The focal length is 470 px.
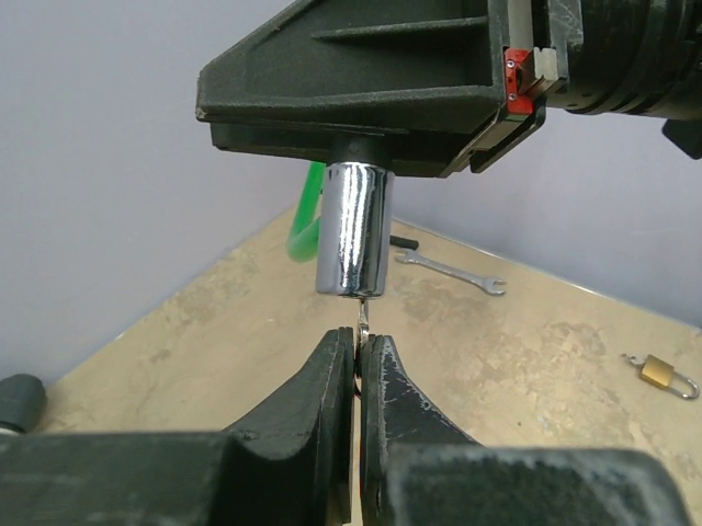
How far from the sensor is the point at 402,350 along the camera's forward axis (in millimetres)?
588

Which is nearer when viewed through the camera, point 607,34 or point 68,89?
point 607,34

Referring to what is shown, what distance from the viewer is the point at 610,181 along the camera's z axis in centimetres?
61.3

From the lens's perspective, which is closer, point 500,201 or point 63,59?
point 63,59

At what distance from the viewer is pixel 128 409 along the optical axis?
53.2cm

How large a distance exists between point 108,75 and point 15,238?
0.184 m

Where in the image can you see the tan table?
(529, 341)

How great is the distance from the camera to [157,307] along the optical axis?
2.132ft

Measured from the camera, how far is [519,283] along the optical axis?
2.236 ft

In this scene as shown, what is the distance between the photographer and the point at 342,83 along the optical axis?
0.137m

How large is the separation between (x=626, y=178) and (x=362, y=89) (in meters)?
0.590

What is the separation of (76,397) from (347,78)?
547 mm

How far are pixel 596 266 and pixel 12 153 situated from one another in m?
0.730

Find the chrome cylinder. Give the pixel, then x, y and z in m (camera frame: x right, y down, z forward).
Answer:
(353, 230), at (0.001, -0.009, 0.140)

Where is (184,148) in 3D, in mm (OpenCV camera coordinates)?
(-205, -143, 605)

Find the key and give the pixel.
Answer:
[362, 318]

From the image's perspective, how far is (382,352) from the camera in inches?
4.65

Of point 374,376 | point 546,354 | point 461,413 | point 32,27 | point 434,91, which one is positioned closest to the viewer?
point 374,376

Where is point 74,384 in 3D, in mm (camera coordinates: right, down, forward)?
(-314, 138, 559)

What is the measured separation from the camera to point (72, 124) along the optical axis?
0.482 meters
